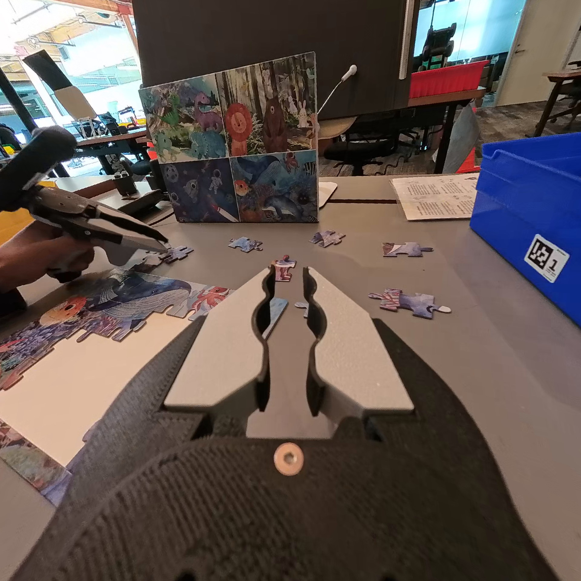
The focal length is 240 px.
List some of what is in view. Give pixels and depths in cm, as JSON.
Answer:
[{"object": "blue bin", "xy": [534, 220], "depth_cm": 23.1}, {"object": "printed sheet", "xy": [440, 198], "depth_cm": 43.1}, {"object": "puzzle box", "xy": [239, 141], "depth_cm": 39.6}]

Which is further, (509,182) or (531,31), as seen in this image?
(531,31)

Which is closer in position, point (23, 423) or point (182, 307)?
point (23, 423)

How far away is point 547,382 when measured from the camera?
17.1 cm

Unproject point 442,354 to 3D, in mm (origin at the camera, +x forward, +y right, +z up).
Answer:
(199, 124, -52)

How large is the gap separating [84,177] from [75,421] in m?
1.161

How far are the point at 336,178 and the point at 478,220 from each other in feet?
1.219

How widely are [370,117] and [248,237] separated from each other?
1.624 m

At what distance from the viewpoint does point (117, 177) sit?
2.368ft

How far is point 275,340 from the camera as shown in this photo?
0.764 ft

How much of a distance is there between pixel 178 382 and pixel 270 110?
413 mm

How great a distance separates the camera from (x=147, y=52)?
1.414ft

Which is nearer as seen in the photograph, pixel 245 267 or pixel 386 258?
pixel 386 258

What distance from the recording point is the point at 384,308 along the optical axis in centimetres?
24.6

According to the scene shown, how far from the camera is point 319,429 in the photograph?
0.546ft

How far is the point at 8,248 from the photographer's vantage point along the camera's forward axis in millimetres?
299

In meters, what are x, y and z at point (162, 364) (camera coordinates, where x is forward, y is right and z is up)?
(0.075, -0.039, -0.023)

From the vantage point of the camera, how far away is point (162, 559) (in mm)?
38
